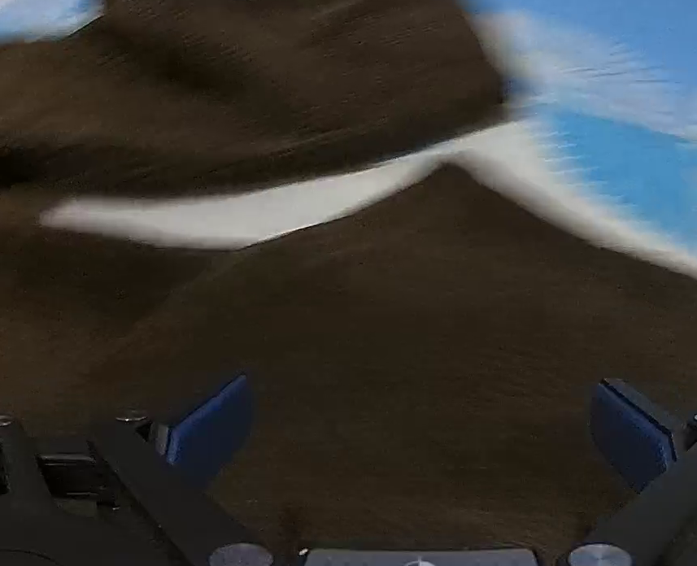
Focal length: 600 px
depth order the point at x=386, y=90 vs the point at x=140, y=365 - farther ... the point at x=386, y=90
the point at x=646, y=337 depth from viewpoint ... 10.1in
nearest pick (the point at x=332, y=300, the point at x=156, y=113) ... the point at x=332, y=300
